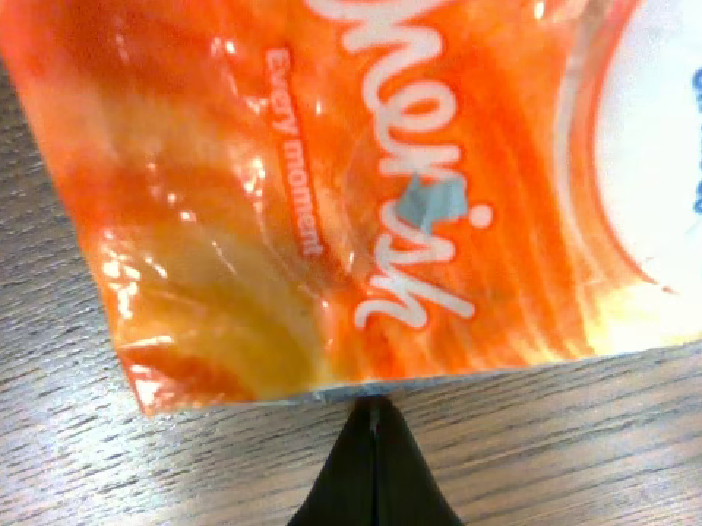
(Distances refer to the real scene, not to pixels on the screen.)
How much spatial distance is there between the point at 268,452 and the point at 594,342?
6.8 centimetres

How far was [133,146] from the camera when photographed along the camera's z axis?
0.066 m

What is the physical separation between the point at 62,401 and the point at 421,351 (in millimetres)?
68

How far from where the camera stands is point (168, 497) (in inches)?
4.22

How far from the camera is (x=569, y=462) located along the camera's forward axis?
0.351 feet

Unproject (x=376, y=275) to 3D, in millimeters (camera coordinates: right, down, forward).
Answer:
(4, 2, 71)

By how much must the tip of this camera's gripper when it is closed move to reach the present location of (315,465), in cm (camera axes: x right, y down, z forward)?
(-1.3, 1.0, 0.8)

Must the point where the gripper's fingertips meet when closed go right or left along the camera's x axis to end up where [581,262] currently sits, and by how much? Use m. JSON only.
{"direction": "right", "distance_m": 0.030}

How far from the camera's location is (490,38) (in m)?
0.059

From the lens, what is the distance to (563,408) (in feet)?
0.320

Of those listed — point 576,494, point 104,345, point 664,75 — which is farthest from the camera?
point 576,494

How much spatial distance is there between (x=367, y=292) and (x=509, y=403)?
46mm

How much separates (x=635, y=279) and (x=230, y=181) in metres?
0.063

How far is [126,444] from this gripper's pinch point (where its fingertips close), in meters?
0.050

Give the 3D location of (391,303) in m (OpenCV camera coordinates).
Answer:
(0.006, 0.006, 0.073)

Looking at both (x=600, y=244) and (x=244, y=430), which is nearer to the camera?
(x=600, y=244)

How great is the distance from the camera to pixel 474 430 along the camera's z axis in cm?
10.0

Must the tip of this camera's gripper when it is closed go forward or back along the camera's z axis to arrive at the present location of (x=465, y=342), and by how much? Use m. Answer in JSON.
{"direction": "back", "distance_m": 0.019}

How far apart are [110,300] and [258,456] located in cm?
4.8

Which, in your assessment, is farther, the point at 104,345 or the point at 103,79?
the point at 104,345

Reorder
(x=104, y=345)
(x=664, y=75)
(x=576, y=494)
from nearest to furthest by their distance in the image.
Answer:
(x=664, y=75)
(x=104, y=345)
(x=576, y=494)

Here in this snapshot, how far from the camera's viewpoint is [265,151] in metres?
0.065

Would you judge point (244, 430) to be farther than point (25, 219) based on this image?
Yes

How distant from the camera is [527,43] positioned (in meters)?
0.059

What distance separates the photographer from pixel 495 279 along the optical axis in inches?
2.82

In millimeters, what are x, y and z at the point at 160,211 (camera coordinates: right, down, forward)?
(-27, -7, 69)

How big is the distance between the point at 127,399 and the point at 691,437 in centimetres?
12.2
